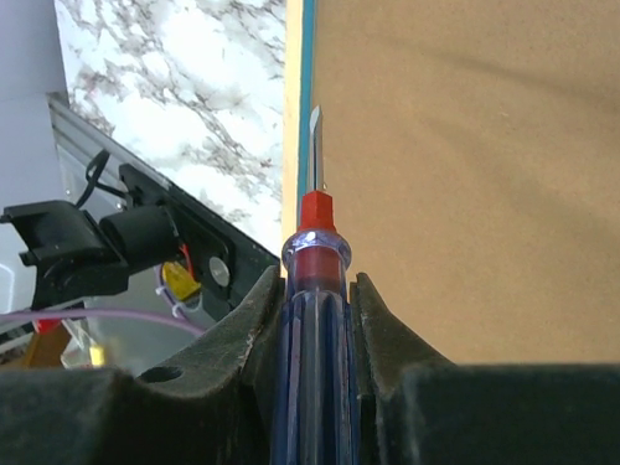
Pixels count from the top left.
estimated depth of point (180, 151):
18.2 inches.
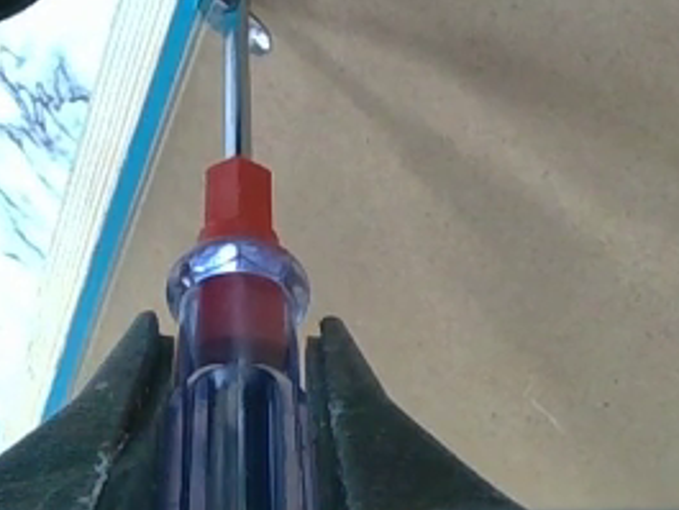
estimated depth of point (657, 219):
7.0 inches.
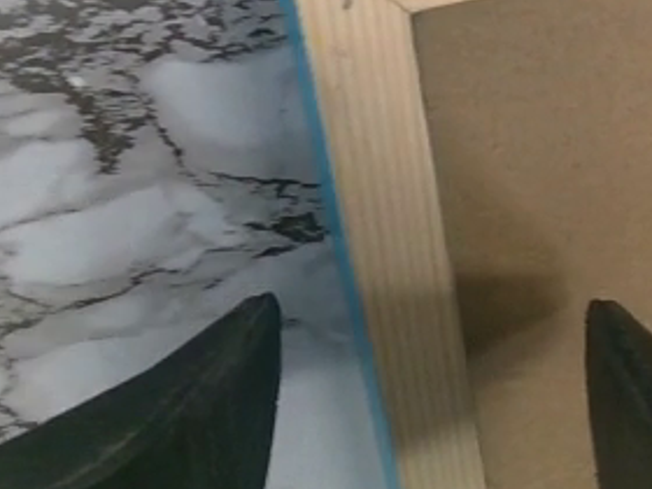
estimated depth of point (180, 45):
5.5 inches.
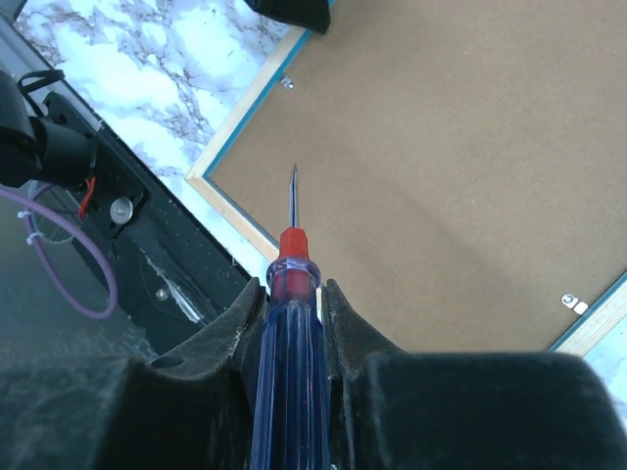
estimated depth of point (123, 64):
16.8 inches.
